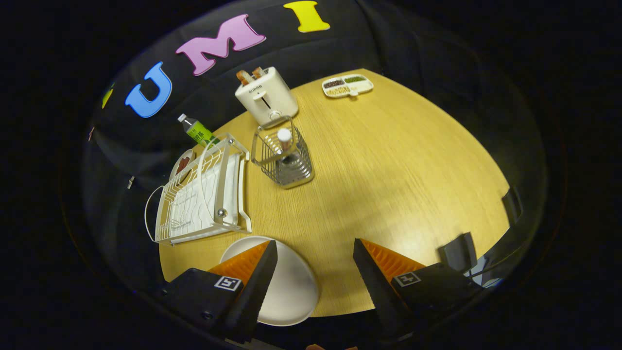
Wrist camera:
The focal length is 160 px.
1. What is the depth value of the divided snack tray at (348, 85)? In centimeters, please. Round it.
I'd say 38 cm.
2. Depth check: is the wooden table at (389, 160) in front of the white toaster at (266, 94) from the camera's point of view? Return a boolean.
True
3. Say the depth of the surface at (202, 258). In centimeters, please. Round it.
I'd estimate 27 cm.
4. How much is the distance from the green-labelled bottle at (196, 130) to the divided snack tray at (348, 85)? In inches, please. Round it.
It comes to 19 in.
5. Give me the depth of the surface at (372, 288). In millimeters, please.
About 77 mm.
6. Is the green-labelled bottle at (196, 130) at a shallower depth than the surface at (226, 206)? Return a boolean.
False
